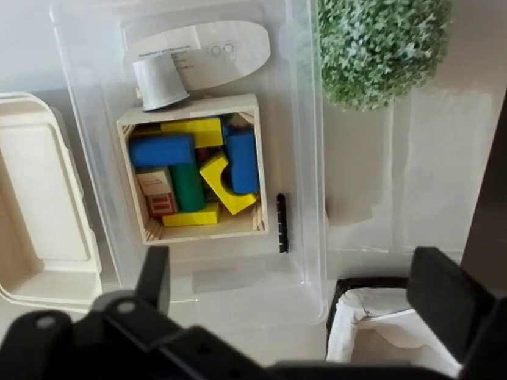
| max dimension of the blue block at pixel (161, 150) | 6.2 cm |
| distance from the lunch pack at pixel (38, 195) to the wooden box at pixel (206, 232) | 19.7 cm |
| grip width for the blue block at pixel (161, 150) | 2.9 cm |
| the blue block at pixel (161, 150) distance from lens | 43.2 cm |
